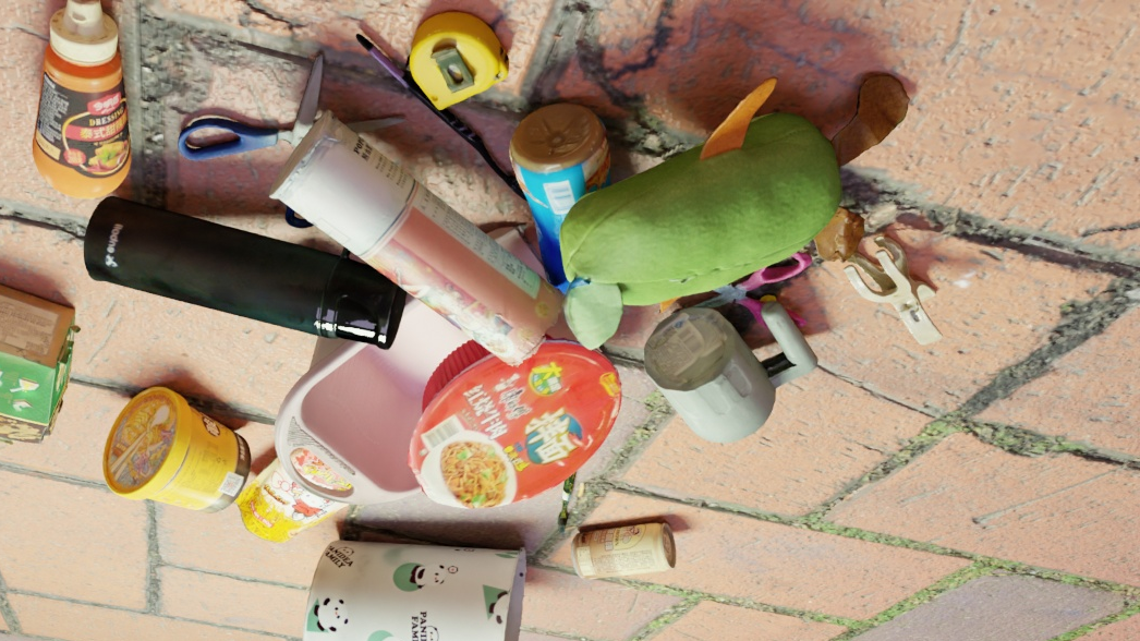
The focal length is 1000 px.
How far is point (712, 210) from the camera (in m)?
0.616
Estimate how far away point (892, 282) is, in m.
0.752
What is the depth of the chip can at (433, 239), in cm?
70.9
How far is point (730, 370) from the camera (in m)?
0.798
